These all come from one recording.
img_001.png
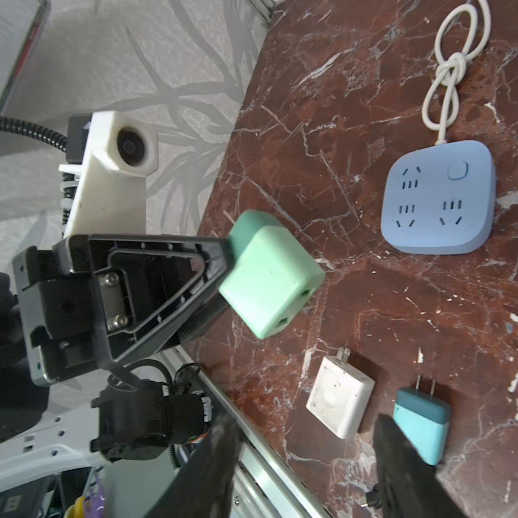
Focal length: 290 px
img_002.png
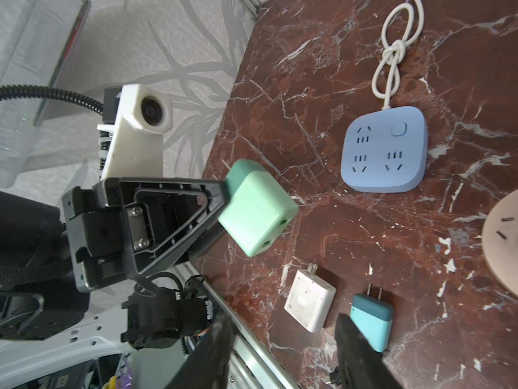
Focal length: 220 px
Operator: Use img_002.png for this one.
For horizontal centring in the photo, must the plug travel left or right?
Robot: Left
